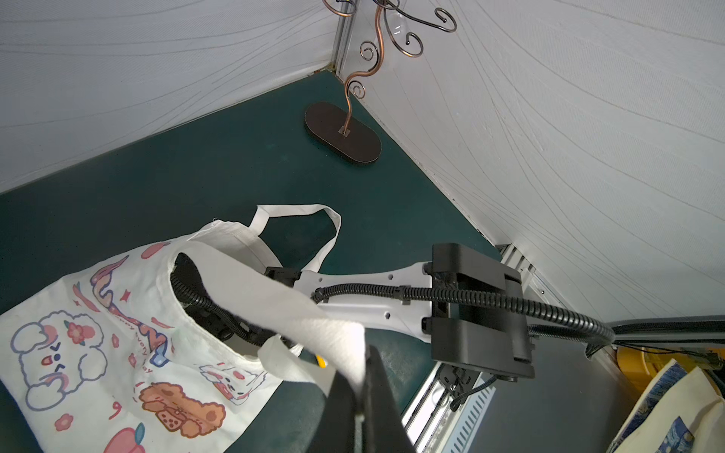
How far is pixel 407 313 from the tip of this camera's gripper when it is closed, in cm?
13.8

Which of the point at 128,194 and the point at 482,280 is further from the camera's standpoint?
the point at 128,194

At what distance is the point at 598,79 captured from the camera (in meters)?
0.415

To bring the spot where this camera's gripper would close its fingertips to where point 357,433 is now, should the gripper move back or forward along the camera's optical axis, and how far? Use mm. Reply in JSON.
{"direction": "back", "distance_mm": 26}

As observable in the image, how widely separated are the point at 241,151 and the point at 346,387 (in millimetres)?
602

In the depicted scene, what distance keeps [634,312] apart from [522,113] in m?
0.487

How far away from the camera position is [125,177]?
487 millimetres

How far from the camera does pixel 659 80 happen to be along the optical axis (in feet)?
1.215

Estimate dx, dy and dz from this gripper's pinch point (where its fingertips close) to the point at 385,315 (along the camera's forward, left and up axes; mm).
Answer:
(141, -25, -33)

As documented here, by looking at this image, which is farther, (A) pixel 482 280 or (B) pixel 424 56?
(B) pixel 424 56

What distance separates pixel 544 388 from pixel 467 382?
215 millimetres

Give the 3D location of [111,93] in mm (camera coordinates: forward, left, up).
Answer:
(442, 433, 207)

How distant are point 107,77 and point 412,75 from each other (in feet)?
2.013

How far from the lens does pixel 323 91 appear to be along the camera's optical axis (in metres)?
0.729

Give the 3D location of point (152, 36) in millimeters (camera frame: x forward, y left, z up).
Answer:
(427, 348, 289)

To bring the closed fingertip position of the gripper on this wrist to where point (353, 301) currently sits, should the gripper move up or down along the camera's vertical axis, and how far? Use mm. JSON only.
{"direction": "down", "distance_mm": 26}

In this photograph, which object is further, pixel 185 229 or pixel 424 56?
pixel 424 56

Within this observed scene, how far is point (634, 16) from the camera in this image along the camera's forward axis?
0.356m

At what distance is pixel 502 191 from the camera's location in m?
0.638

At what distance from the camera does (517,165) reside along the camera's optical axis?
578mm

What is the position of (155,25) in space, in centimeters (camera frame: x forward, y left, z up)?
(41.8, 33.7, 30.1)

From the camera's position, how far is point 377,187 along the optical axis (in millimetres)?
654

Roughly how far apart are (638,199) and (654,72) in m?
0.201

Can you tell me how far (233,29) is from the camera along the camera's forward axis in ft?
1.679

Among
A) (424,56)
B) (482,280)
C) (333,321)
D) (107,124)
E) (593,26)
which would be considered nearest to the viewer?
(333,321)

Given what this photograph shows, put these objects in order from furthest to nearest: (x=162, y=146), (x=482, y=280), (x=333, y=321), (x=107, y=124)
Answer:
(x=162, y=146) → (x=107, y=124) → (x=482, y=280) → (x=333, y=321)

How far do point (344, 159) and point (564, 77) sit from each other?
460 millimetres
